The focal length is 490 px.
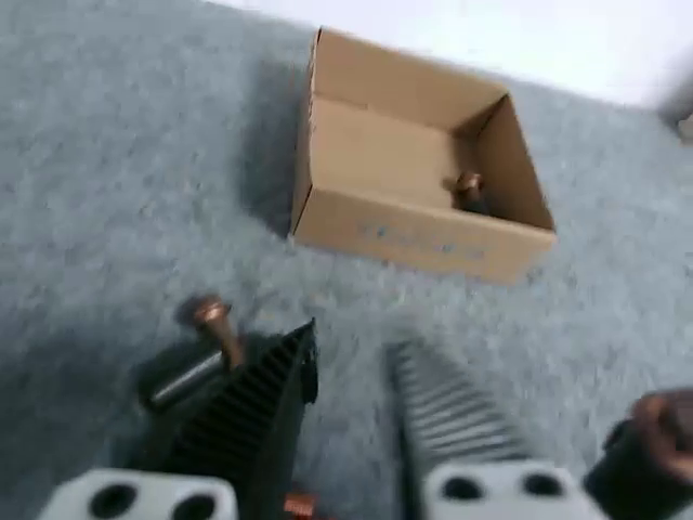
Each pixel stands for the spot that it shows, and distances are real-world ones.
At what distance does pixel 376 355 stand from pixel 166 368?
0.348 ft

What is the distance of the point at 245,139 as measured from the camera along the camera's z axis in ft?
1.070

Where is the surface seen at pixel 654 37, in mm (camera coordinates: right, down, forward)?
(313, -226, 497)

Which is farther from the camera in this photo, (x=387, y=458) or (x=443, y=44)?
(x=443, y=44)

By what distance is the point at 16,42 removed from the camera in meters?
0.310

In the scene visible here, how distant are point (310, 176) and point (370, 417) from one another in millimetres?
126

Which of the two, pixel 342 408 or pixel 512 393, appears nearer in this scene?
pixel 342 408

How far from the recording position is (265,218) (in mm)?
292

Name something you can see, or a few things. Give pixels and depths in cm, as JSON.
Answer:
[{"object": "loose bolt", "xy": [214, 322], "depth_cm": 23.1}, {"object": "dark sleeve", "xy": [183, 378], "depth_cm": 20.8}, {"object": "box", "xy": [417, 233], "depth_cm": 28.0}]

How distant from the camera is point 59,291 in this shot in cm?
22.6

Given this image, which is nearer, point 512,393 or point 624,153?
point 512,393

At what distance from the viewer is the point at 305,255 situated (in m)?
0.285

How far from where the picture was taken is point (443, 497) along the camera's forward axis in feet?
0.239

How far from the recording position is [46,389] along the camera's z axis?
20.1 centimetres

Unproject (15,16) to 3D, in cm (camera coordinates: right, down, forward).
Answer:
(-22.2, -16.2, 32.3)

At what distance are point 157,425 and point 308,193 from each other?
0.129 metres

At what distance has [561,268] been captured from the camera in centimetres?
35.2

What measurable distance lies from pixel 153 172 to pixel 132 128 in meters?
0.038
